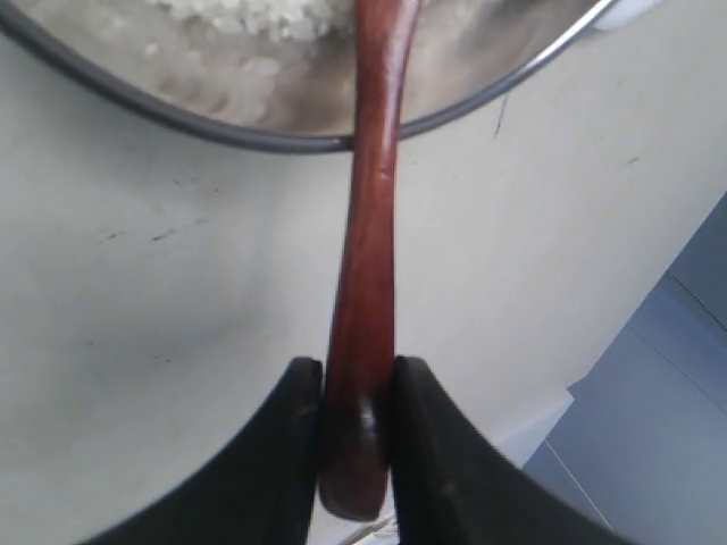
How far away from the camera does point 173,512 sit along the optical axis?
0.211ft

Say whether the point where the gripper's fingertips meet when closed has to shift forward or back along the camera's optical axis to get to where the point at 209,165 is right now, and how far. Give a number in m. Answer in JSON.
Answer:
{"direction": "forward", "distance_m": 0.053}

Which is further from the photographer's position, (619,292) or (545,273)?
(619,292)

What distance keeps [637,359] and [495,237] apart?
780 millimetres

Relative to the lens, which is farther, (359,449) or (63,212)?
(63,212)

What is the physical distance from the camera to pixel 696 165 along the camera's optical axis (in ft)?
1.28

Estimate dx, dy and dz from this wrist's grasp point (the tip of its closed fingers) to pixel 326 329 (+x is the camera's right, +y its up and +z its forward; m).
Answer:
(-0.018, -0.009, 0.163)

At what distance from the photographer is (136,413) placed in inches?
9.78

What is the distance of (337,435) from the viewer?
0.350 ft

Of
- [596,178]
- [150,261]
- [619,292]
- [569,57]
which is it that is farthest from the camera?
[619,292]

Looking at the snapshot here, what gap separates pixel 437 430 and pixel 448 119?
2.38 inches

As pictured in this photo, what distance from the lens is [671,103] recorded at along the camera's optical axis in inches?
11.97

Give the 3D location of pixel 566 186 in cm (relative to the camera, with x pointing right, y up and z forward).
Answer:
(11.2, 3.5, 30.9)

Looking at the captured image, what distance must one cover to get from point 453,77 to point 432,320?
240mm

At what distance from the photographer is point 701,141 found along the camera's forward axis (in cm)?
36.4

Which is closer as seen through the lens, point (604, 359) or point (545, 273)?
point (545, 273)

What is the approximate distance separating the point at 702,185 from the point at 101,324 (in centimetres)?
42.3

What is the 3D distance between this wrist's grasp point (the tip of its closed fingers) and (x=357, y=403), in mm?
14

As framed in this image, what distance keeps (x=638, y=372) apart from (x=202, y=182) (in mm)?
961

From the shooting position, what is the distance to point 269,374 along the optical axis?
0.935 feet

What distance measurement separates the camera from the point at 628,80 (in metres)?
0.26

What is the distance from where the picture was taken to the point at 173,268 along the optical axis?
0.644 feet

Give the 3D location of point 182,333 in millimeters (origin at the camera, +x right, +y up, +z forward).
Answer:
(-72, -33, 224)

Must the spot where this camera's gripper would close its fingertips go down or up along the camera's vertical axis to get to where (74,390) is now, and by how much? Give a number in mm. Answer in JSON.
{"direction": "down", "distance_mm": 21}

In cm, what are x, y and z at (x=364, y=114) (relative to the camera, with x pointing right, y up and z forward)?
(0.0, 2.5, 10.2)

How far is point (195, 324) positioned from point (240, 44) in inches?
5.66

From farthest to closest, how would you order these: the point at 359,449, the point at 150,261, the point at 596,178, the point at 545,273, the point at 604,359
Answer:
the point at 604,359 > the point at 545,273 > the point at 596,178 > the point at 150,261 > the point at 359,449
